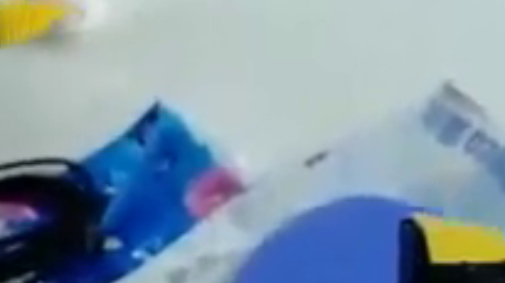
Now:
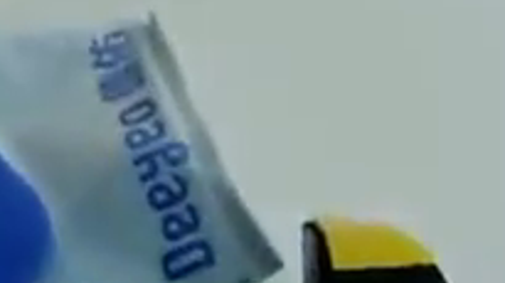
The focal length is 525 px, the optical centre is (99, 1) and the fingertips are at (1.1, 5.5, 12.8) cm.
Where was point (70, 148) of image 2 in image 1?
[441, 183]
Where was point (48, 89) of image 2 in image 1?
[409, 153]
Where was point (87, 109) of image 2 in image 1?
[439, 155]
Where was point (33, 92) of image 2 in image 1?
[402, 158]
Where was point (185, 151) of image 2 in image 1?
out of view
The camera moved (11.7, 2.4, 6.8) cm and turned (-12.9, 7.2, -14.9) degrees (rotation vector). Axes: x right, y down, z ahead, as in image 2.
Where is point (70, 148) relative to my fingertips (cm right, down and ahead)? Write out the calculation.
Same point in image 1: (441, 183)
Lens distortion: too large to triangulate
Depth ~ 15.0 cm
Right of the camera ~ -0.9 cm
Down from the camera ~ 4.4 cm
Offset = (right, down, depth) - fingertips = (-0.9, 4.4, 15.0) - (1.1, 5.5, 12.8) = (-2.0, -1.1, 2.2) cm
Between the fingers? no
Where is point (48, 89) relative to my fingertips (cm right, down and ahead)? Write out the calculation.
Same point in image 1: (409, 153)
Lens distortion: too large to triangulate
Depth ~ 16.4 cm
Right of the camera = (x - centre x) * depth / focal length = (48 - 99) * 16.4 / 525 = -1.6 cm
Down from the camera = (y - centre y) * depth / focal length = (89 - 1) * 16.4 / 525 = 2.7 cm
Offset = (right, down, depth) - fingertips = (-1.6, 2.7, 16.4) - (1.1, 5.5, 12.8) = (-2.7, -2.8, 3.6) cm
Between the fingers? no
